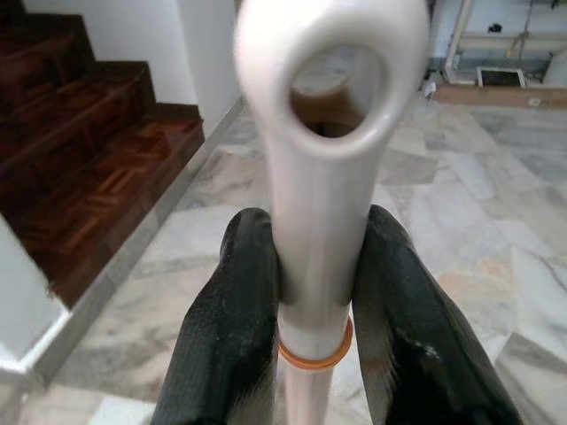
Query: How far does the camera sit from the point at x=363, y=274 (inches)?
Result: 3.3 inches
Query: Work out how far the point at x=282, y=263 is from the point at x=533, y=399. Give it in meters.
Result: 0.966 meters
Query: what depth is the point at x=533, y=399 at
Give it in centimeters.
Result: 78.2 centimeters
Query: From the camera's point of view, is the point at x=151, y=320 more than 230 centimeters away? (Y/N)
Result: N
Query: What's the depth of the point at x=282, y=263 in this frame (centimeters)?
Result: 8.3 centimeters
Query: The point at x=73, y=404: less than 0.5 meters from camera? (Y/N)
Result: N
